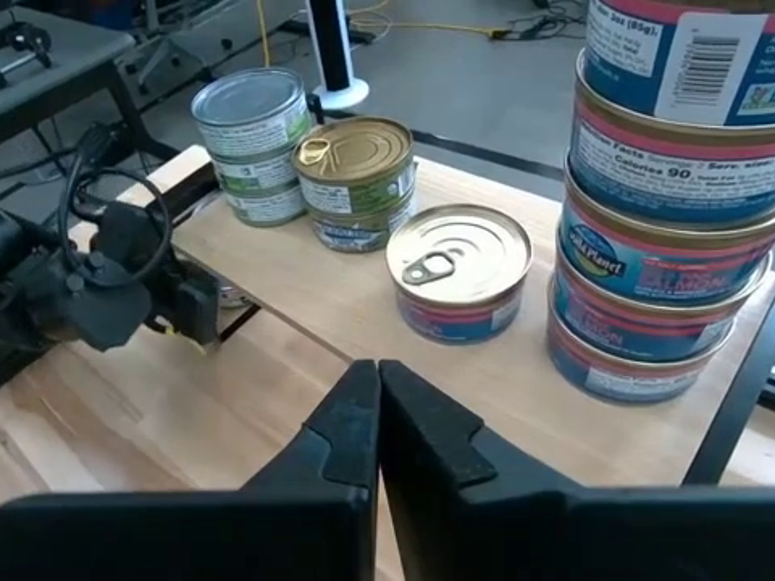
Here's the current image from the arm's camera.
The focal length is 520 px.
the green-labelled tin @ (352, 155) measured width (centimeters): 7.8
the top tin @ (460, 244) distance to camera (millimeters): 322
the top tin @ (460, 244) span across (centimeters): 8.5
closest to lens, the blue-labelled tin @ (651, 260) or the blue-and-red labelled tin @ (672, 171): blue-and-red labelled tin
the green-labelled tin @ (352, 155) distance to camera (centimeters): 36.6
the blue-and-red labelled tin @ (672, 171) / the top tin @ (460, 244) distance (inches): 6.2
